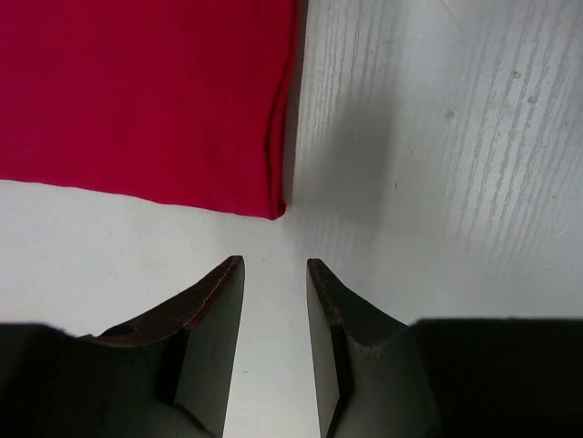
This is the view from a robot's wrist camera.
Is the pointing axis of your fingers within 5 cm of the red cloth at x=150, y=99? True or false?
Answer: False.
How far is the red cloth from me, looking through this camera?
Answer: Roughly 17.4 cm.
